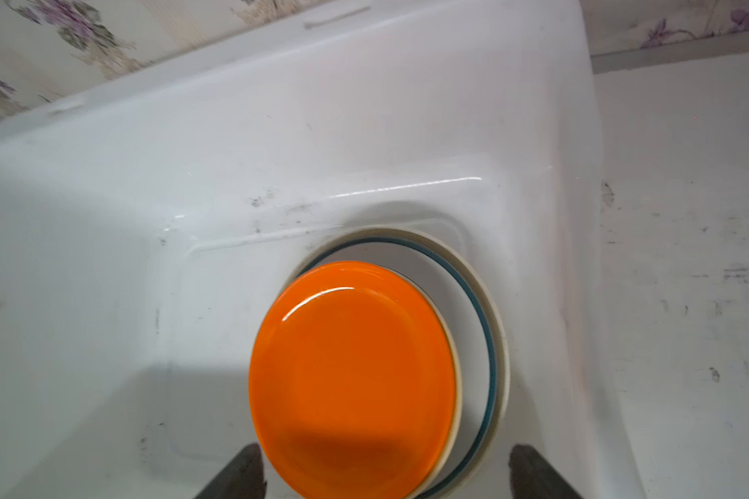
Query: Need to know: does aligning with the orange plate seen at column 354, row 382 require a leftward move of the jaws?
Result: Yes
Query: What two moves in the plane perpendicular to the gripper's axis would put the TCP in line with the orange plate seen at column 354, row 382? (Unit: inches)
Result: Left 0.7 in; down 3.3 in
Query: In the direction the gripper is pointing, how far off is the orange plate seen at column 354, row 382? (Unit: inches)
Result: 4.6 in
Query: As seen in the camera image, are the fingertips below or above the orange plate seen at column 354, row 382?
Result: Below
